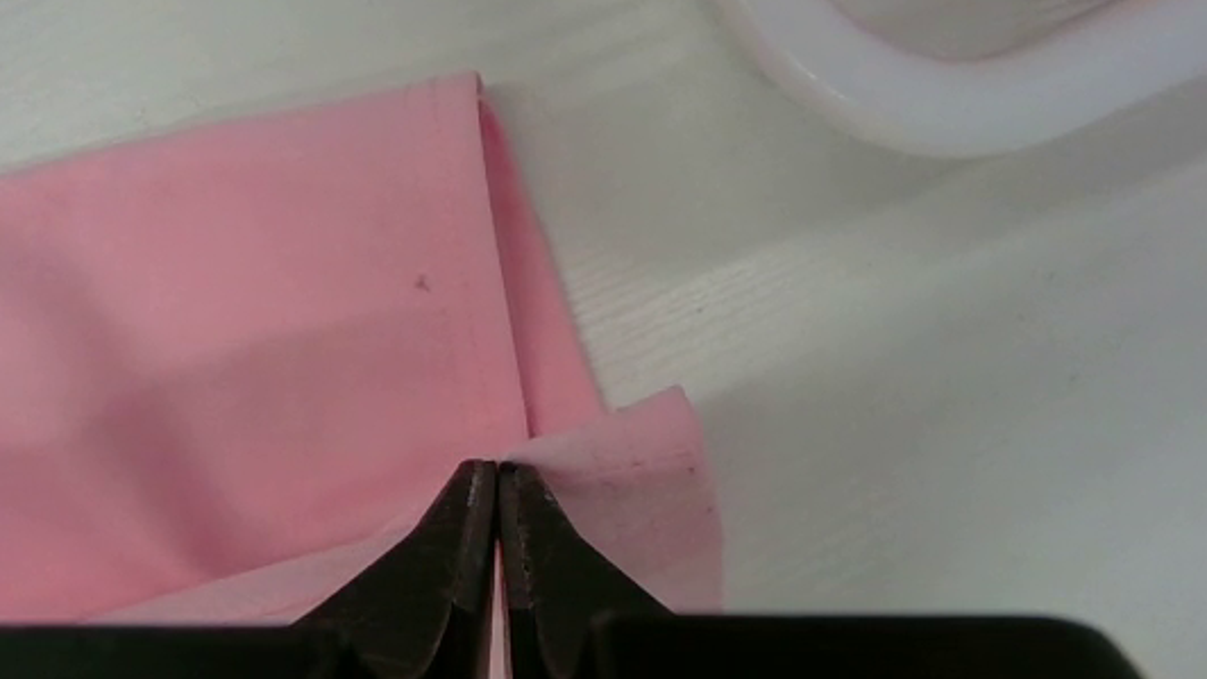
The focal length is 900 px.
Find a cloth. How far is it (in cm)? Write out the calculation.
Pixel: (87, 384)
Endpoints: (84, 156), (199, 584)
Size in the image = sqrt((199 - 84)^2 + (584 - 156)^2) = 443 px
Physical size: about 11.0 cm
Distance = focal length * physical size / size in the image = 900 * 11.0 / 443 = 22.3 cm
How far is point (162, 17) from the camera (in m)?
0.222
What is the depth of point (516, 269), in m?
0.226
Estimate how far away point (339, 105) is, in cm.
22.3
